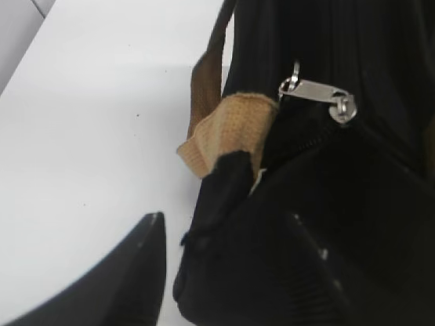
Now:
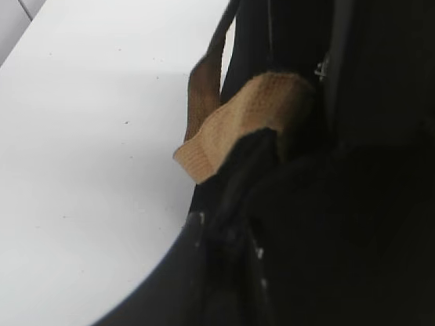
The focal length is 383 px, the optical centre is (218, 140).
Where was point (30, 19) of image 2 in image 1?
[43, 16]
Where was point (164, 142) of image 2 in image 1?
[173, 132]
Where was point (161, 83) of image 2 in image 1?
[170, 75]
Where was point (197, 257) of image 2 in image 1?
on the gripper
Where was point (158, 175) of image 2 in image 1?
[169, 165]
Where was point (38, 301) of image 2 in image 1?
[63, 283]
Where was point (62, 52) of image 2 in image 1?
[74, 48]
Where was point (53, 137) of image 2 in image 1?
[70, 131]
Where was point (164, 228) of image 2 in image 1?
[176, 214]
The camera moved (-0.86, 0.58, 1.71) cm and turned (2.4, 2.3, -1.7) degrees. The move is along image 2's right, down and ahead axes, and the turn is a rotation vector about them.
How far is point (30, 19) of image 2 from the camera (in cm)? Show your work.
Match in image 1: (43, 16)
Lens distortion: small
With the camera's turn undone = (43, 16) rotated by (-2.4, -2.3, 1.7) degrees = (30, 26)
Parallax in y = 26 − 19 = 7 px, too small to triangulate
Depth ≈ 53.8 cm
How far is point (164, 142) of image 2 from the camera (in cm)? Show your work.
Match in image 1: (173, 132)
Lens distortion: small
With the camera's turn undone = (173, 132) rotated by (-2.4, -2.3, 1.7) degrees = (157, 146)
Parallax in x = 157 − 164 = -7 px, too small to triangulate
Depth ≈ 38.4 cm
